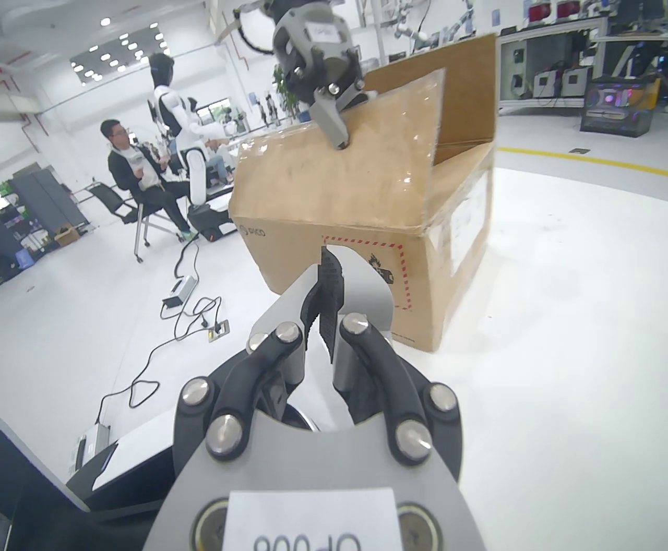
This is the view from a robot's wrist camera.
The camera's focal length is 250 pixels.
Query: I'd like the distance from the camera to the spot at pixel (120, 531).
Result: It's roughly 16.9 in from the lens.
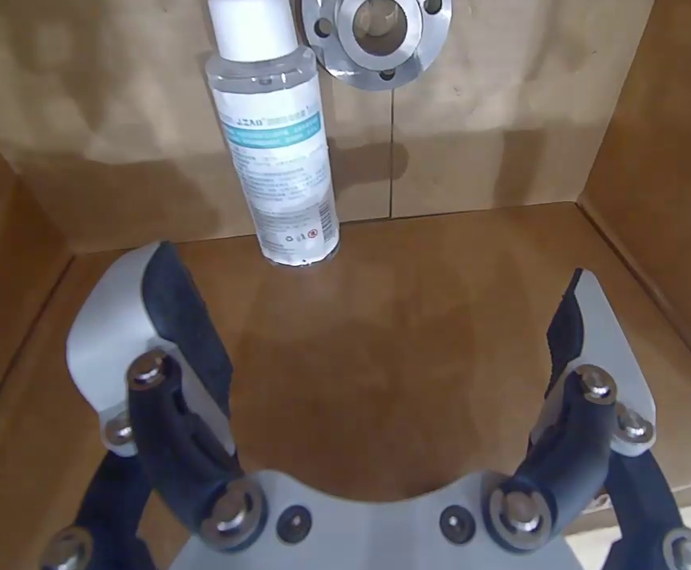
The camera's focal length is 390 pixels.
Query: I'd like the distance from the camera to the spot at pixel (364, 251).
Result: It's roughly 7.6 in from the lens.
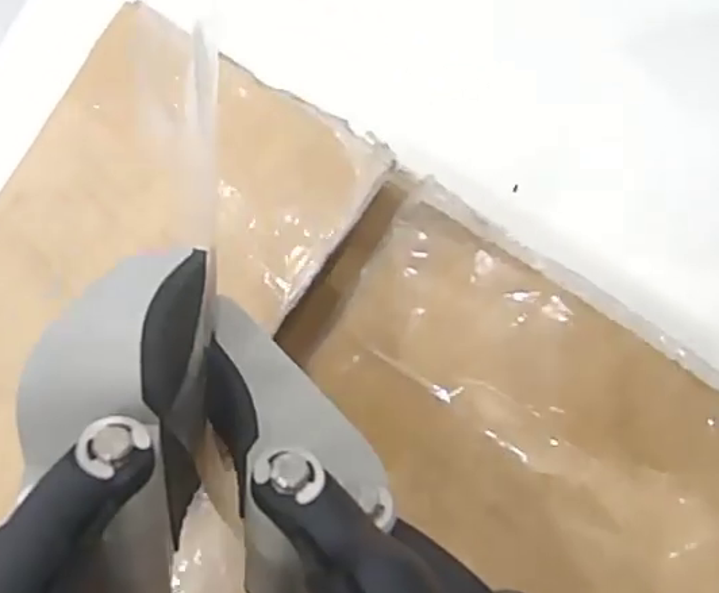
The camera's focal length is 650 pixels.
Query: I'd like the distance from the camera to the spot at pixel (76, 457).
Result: It's roughly 3.2 in from the lens.
